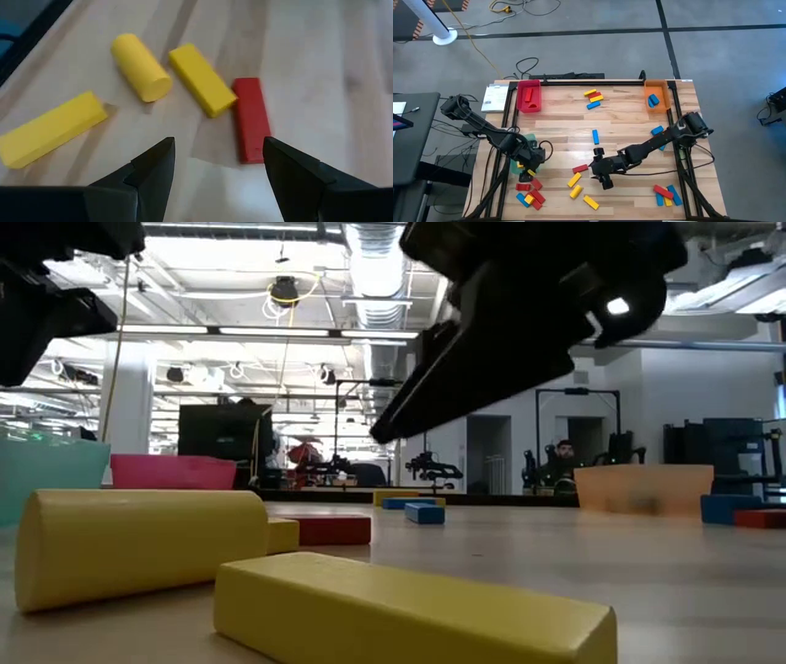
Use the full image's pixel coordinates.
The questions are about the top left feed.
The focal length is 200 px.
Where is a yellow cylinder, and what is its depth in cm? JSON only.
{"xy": [141, 66], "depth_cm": 16.6}
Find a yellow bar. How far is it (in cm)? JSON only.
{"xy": [201, 78], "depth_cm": 18.0}
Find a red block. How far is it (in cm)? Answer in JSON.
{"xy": [251, 120], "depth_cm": 16.6}
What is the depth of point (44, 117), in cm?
15.6
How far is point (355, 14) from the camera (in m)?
0.254
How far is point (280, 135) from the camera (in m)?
0.177
